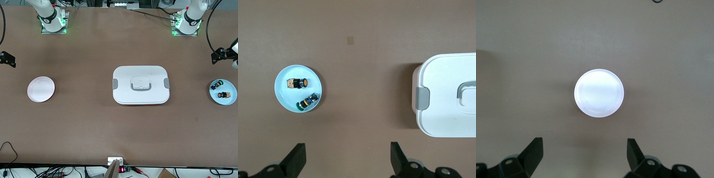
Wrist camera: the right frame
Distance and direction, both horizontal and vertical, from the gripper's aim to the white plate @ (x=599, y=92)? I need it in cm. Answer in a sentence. The move is 2.6 cm to the right and 0.3 cm up.
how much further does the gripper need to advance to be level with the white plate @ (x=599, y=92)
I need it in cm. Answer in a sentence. It's 38.6 cm.
